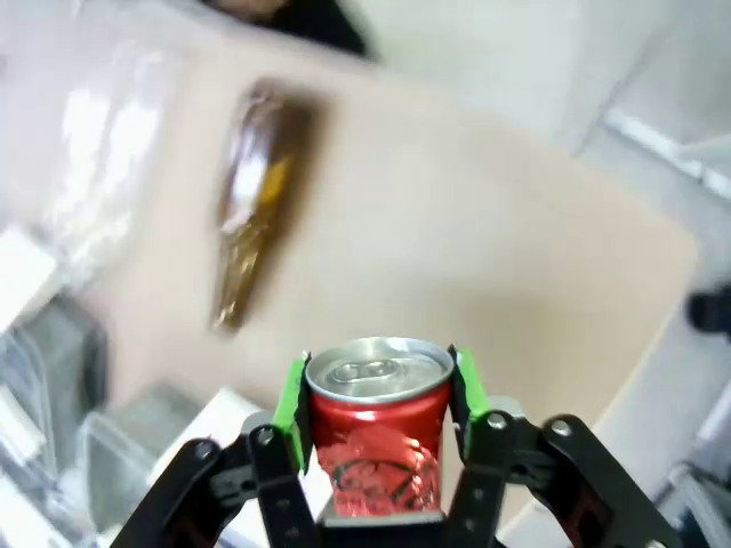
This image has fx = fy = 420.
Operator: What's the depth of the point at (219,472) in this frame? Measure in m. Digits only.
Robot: 0.097
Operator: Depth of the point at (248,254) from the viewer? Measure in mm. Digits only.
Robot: 308
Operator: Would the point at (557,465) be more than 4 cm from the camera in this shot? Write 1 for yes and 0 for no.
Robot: 1
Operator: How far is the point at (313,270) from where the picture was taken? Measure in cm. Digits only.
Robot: 32.2
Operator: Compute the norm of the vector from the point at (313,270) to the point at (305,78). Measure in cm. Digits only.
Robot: 15.2
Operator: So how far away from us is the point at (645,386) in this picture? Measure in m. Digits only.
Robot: 0.844
